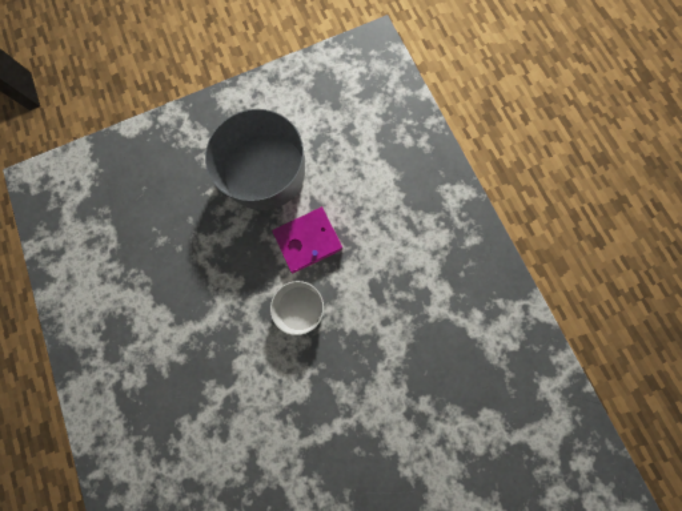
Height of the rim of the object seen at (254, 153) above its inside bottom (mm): 60
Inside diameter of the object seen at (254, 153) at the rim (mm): 142
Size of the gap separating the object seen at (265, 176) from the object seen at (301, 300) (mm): 121
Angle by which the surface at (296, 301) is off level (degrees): 0
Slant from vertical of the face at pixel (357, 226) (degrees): 90
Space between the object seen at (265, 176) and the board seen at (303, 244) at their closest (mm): 33
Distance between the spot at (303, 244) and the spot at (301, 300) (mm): 84
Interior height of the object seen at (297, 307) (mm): 24
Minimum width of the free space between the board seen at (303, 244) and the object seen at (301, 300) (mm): 17
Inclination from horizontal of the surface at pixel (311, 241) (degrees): 0
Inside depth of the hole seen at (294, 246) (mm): 7
